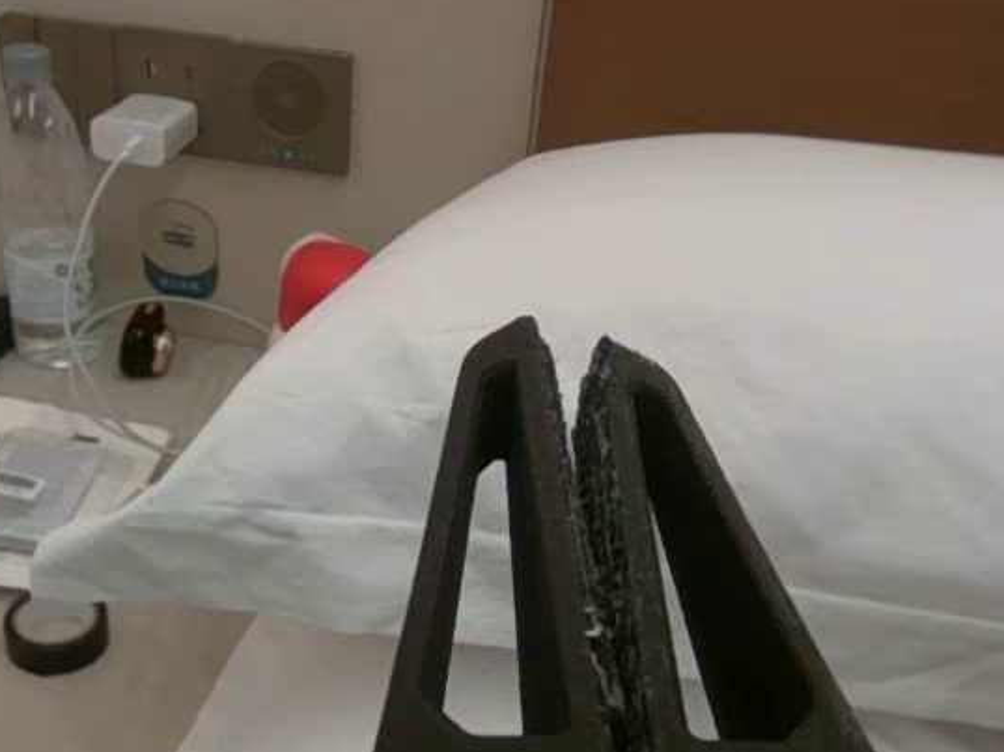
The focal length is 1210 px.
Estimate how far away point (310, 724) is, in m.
0.56
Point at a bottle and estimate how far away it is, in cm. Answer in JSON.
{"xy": [45, 157], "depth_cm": 93.1}
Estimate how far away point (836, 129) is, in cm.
81.9
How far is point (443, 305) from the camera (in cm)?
53.4
